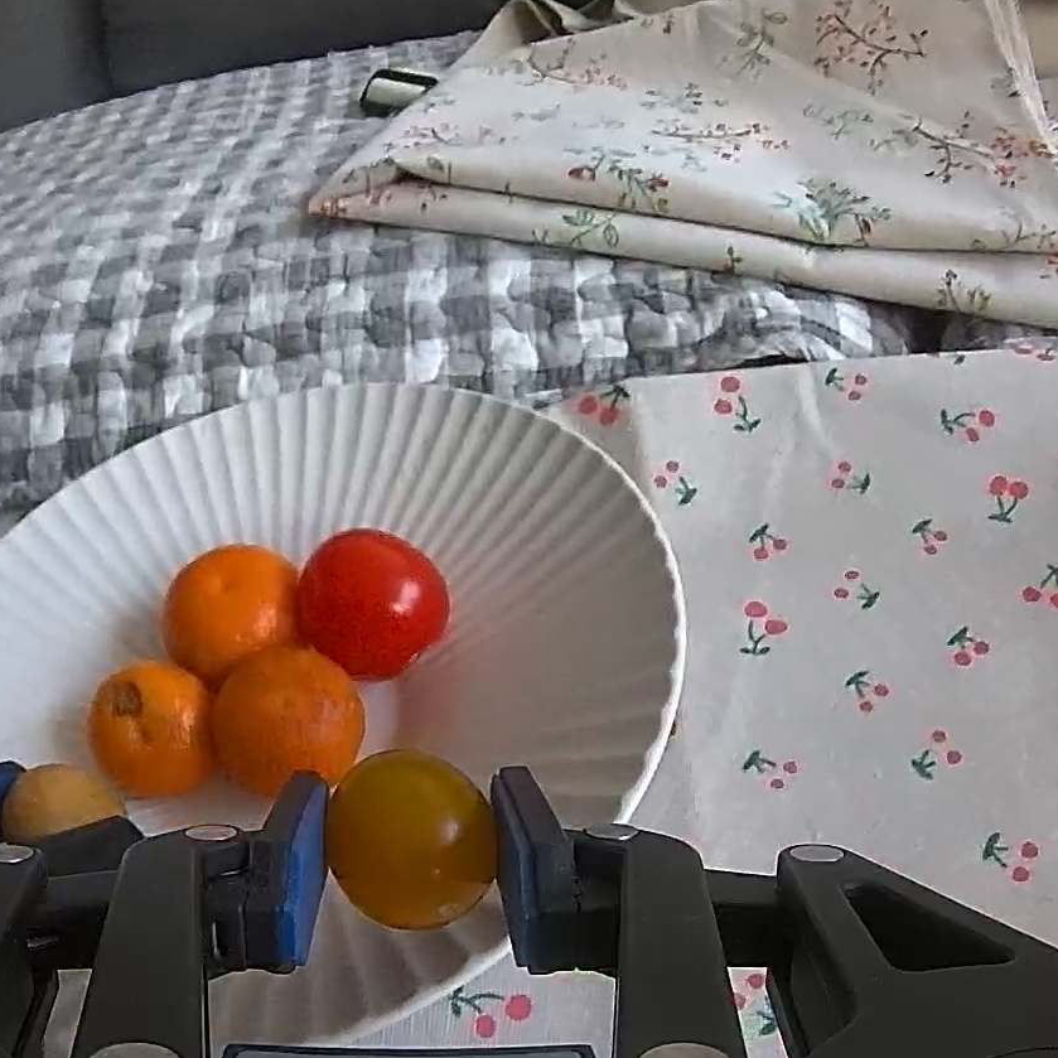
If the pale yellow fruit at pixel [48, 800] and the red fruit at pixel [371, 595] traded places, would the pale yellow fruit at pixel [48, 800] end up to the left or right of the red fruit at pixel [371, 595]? right
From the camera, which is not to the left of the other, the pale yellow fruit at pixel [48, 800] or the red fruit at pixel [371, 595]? the red fruit
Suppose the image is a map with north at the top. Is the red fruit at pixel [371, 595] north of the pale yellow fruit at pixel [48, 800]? yes
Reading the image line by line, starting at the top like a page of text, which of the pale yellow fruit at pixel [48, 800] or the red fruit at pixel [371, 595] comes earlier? the red fruit
